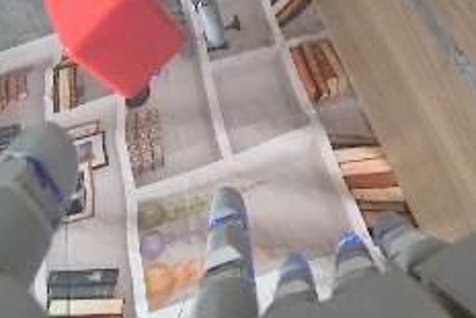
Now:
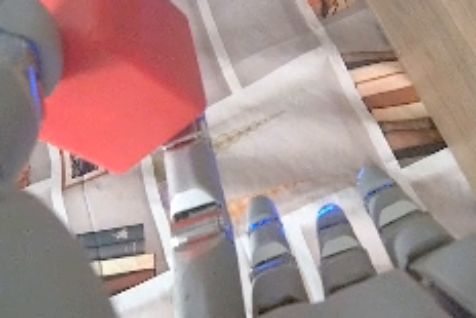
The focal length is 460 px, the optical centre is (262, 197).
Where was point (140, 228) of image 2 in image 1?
[115, 273]
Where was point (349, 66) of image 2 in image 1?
[334, 146]
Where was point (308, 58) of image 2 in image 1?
[298, 135]
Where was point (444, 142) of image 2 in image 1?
[416, 226]
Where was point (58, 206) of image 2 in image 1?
hidden
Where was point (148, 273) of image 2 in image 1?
out of view
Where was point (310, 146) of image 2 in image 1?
[290, 215]
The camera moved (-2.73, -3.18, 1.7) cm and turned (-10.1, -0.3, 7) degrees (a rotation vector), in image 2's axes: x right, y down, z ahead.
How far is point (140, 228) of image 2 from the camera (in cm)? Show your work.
Same point in image 1: (115, 273)
Lens distortion: small, but non-square pixels can throw off triangulation
Depth ≈ 62.8 cm
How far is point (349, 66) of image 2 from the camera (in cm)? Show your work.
Same point in image 1: (334, 146)
Lens distortion: small, but non-square pixels can throw off triangulation
Depth ≈ 65.1 cm
